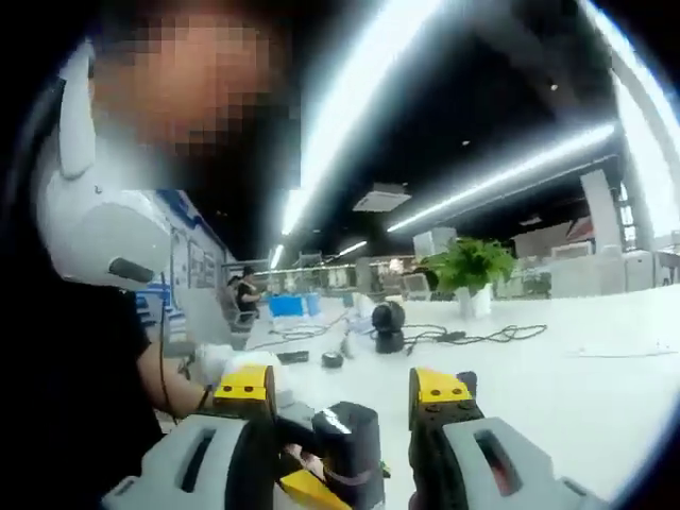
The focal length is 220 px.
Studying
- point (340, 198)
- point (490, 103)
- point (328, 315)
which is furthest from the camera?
point (340, 198)

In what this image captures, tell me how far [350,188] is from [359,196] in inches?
10.34

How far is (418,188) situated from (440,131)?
4.920ft

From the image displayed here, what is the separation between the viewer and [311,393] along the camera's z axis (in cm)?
36.1

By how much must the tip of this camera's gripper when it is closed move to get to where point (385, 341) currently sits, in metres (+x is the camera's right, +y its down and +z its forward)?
(0.079, 0.156, 0.438)

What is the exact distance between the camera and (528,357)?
1.029 feet

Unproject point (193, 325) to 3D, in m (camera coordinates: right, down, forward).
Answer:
(-0.809, 0.328, 0.919)

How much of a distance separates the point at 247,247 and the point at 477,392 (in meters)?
5.765

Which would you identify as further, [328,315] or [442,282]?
[328,315]

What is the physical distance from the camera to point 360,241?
5.576 metres

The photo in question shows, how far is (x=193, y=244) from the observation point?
9.633ft

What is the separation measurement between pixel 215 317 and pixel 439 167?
11.192ft

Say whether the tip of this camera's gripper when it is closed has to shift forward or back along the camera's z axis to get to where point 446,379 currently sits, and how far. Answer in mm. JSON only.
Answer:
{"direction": "back", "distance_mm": 46}

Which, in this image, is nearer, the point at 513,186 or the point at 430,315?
the point at 430,315

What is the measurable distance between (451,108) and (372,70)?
108.8cm

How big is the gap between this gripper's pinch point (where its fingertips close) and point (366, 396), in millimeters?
271

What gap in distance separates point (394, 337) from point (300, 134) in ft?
7.924

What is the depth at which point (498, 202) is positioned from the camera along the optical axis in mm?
3776

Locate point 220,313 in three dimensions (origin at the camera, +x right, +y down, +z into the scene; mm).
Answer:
(-896, 357, 1330)

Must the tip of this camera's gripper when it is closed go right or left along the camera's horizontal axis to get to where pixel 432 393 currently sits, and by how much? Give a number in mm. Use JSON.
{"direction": "right", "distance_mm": 22}

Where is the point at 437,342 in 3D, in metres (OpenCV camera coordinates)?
(0.238, 0.223, 0.562)

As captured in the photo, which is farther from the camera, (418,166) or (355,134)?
(418,166)

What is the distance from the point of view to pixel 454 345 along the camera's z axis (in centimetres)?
51.1

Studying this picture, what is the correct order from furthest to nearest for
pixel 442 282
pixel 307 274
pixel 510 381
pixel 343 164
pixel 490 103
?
pixel 307 274 → pixel 343 164 → pixel 490 103 → pixel 442 282 → pixel 510 381

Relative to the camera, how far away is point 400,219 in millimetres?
4845

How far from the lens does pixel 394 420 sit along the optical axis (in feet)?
0.825

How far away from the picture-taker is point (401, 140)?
98.21 inches
